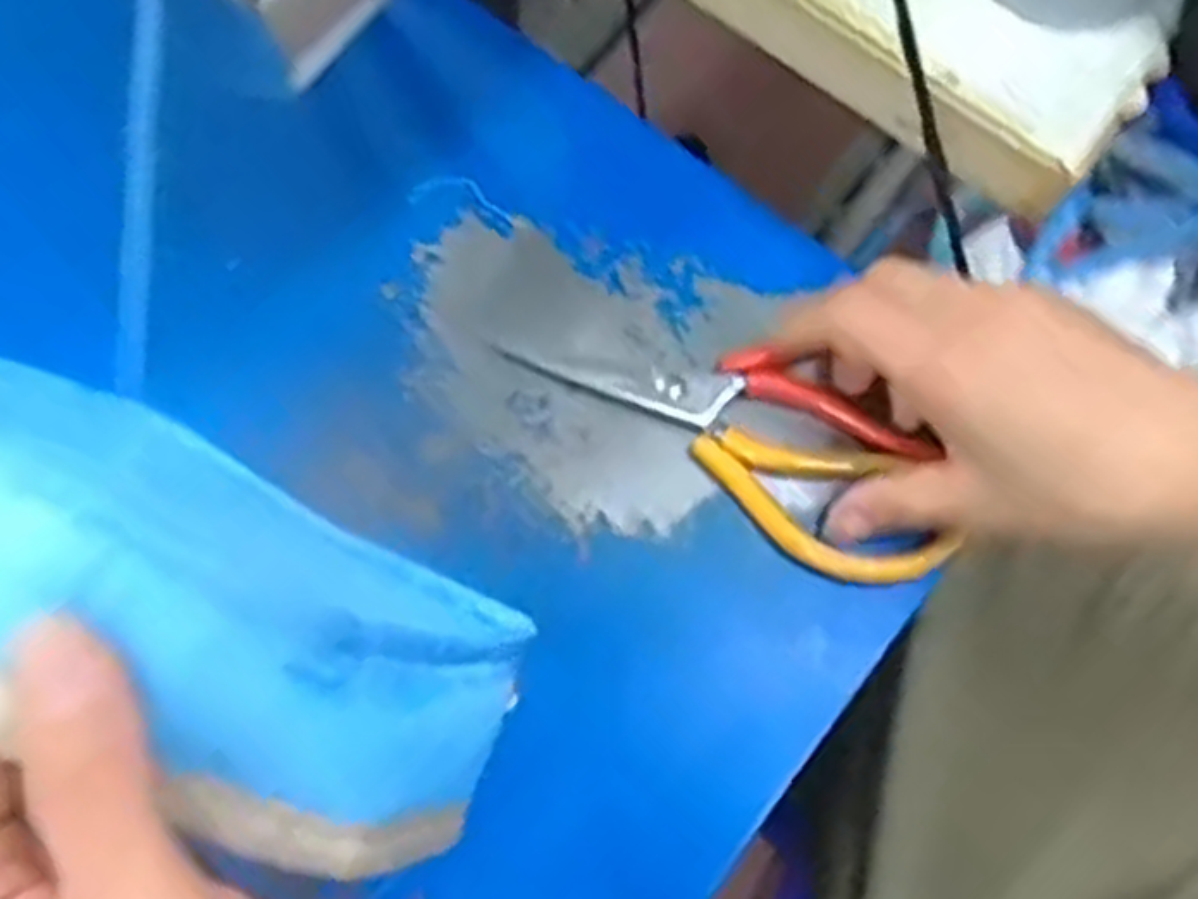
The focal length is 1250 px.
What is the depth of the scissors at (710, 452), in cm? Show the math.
Opposite edges: (493, 345), (926, 574)
Actual size across the view ≈ 19.1 cm
Size in pixels = sqrt((926 - 493)^2 + (574 - 345)^2) = 490 px
Distance = focal length * actual size / size in pixels = 1250 * 19.1 / 490 = 48.7 cm
